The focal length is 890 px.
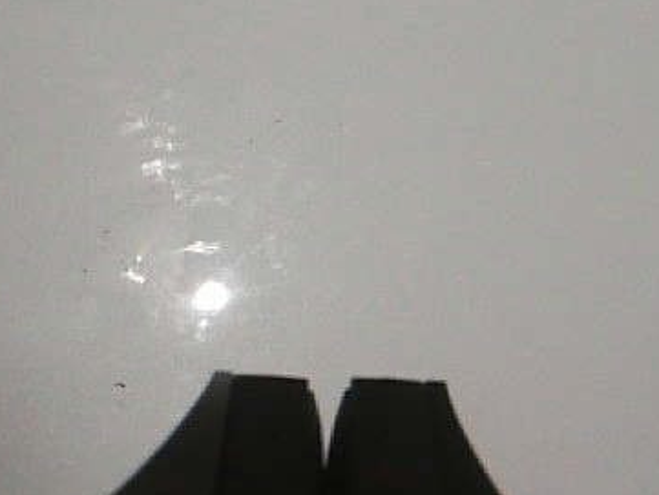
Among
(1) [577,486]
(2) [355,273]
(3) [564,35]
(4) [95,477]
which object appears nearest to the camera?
(4) [95,477]

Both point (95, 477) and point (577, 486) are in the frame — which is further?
point (577, 486)

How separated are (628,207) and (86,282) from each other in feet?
0.824

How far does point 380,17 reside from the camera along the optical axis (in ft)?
1.564

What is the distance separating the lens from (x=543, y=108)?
45.6 centimetres

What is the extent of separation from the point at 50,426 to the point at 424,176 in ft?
0.653

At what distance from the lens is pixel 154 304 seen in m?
0.361

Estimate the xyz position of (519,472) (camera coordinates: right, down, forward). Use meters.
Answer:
(0.073, 0.086, 0.344)

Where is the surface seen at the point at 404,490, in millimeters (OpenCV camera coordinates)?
(8, 25, 91)

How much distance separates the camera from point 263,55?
1.471 feet

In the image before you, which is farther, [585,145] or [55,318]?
[585,145]

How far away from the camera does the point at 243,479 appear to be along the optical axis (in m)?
0.092

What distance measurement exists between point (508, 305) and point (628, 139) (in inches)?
5.02

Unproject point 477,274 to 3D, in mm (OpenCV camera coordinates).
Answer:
(65, 12, 392)

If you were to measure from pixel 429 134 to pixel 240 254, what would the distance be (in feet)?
0.388

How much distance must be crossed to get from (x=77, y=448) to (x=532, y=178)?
24.0 centimetres

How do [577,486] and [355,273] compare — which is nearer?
[577,486]

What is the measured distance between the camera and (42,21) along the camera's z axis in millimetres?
438

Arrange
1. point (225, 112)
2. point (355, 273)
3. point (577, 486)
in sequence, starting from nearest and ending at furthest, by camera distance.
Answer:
point (577, 486) → point (355, 273) → point (225, 112)

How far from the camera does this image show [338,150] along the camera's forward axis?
42.0 centimetres

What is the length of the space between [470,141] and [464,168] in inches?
0.71

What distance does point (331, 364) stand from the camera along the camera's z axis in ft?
1.172

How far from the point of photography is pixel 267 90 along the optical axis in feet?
1.427
